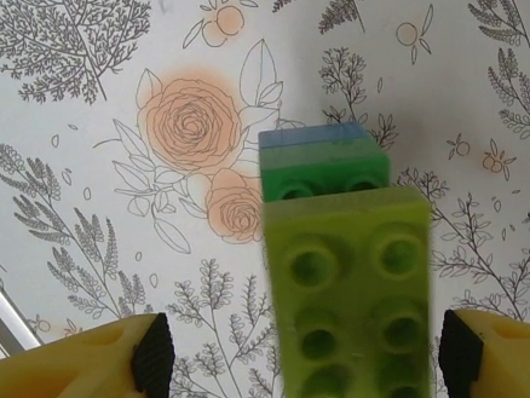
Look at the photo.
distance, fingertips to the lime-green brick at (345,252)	1.8 cm.
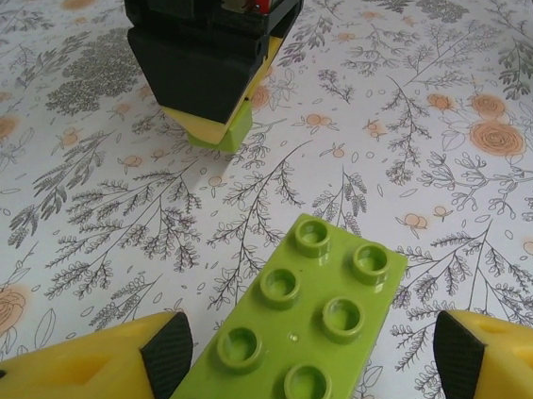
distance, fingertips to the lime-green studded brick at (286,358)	2.4 cm.
